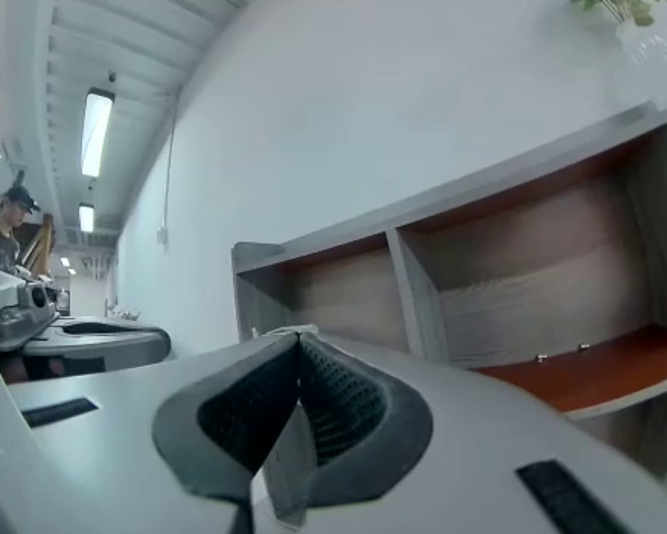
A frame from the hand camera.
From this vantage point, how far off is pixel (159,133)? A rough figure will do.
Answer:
About 155 cm from the camera.
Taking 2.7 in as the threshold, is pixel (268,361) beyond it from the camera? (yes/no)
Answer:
yes
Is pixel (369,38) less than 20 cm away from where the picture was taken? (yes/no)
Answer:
no
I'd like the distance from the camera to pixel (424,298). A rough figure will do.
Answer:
Its depth is about 27 cm.
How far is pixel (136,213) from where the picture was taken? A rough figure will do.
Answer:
188 cm, roughly.
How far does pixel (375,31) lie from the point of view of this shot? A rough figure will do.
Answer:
Approximately 34 cm.
